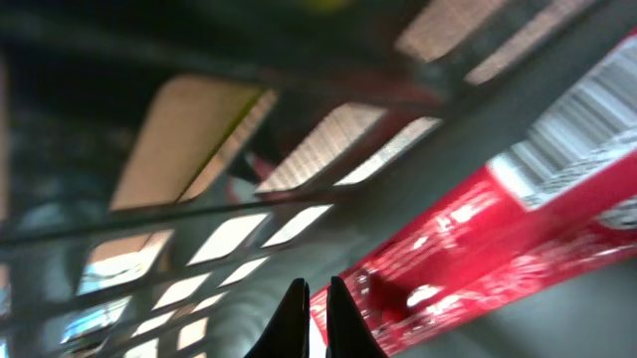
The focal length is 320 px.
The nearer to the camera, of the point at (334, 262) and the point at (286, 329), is the point at (286, 329).
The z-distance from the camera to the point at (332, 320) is 6.8 centimetres.
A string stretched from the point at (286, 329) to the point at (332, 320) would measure 1.0 centimetres.
